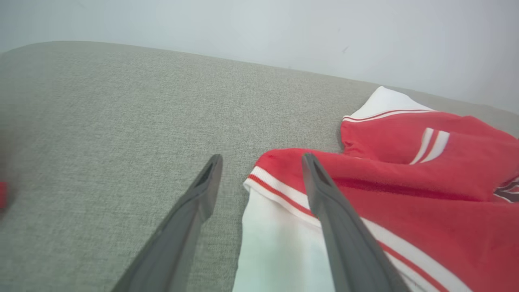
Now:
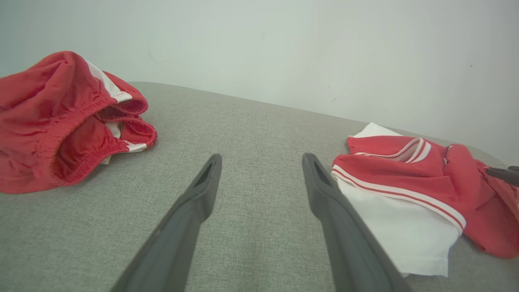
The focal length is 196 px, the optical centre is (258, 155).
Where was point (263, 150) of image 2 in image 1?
[230, 189]
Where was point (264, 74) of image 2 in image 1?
[245, 14]
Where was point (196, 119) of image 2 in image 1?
[109, 120]
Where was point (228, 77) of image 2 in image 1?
[191, 21]
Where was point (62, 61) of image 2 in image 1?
out of view
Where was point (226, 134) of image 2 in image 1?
[160, 153]
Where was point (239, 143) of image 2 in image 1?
[182, 176]
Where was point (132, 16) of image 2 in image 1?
out of view
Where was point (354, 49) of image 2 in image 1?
out of view
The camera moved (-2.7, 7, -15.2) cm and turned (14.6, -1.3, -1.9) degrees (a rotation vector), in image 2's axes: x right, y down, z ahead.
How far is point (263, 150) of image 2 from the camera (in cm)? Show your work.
In image 1: (230, 189)
Lens distortion: small
Without the rotation = (230, 189) rotated by (-14.6, 1.3, 1.9) degrees = (230, 243)
Disparity in y = 243 - 150 = 93 px
Pixels from centre = 243 - 155 = 88 px
Depth = (focal length * move down - pixels from centre * move ahead) / disparity = (196 * 7 - 88 * (-15.2)) / 93 = (1372 - (-1337.6)) / 93 = 2709.6 / 93 = 29.1 cm
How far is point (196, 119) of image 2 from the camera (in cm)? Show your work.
In image 1: (109, 120)
Lens distortion: small
Without the rotation = (109, 120) rotated by (-14.6, 1.3, 1.9) degrees = (118, 166)
Disparity in x = 118 - 196 = -78 px
Pixels from centre = 118 - 258 = -140 px
Depth = (focal length * move right - pixels from centre * move ahead) / disparity = (196 * (-2.7) - (-140) * (-15.2)) / (-78) = (-529.2 - 2128) / (-78) = -2657.2 / (-78) = 34.1 cm
